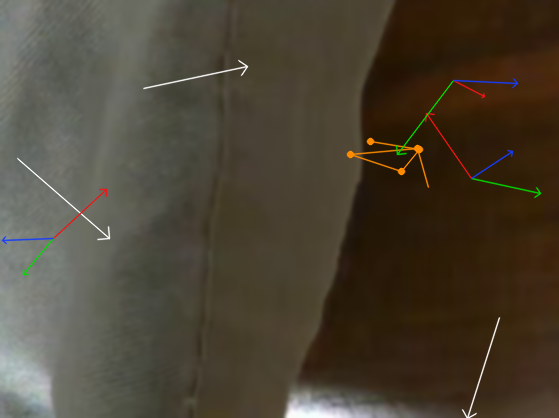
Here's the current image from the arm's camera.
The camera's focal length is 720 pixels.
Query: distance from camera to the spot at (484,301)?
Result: Looks like 3.8 inches.
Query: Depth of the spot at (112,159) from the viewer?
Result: The spot at (112,159) sits about 3.4 inches away.
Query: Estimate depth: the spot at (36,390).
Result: Roughly 4.1 inches.
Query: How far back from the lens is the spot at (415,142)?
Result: That's 3.6 inches.
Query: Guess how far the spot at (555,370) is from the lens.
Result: Roughly 3.8 inches from the viewpoint.
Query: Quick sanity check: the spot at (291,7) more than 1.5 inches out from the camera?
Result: yes
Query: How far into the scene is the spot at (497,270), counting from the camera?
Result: Roughly 3.7 inches.
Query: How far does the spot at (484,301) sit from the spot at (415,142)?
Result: It comes to 0.9 inches.
